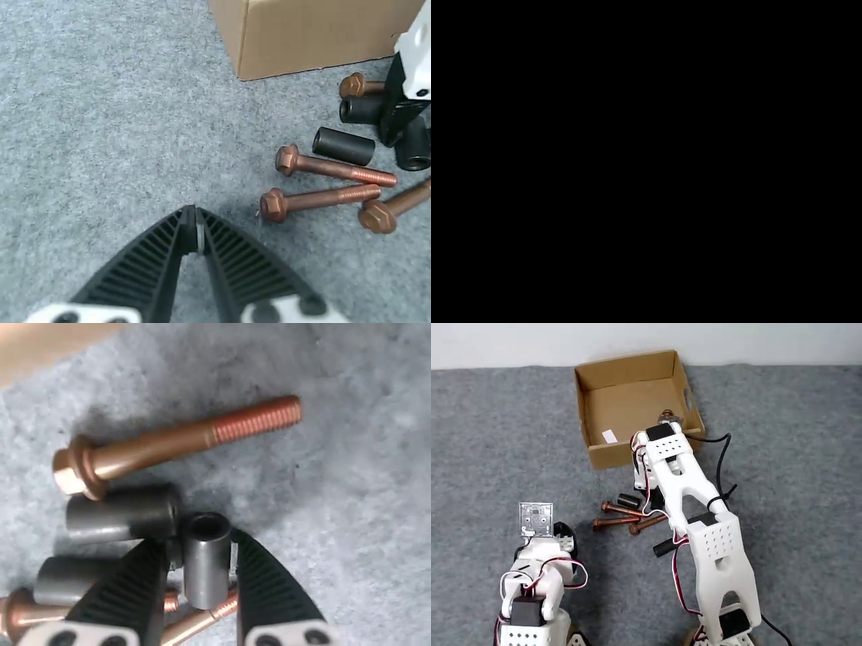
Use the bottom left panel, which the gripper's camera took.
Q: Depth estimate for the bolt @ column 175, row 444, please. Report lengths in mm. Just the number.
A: 91
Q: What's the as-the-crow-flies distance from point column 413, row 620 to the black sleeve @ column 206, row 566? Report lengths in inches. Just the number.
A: 4.9
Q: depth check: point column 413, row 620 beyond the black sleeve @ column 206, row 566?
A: Yes
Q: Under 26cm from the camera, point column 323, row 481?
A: Yes
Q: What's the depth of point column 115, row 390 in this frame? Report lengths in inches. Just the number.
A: 3.6
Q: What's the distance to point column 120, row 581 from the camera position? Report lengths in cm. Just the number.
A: 9.1
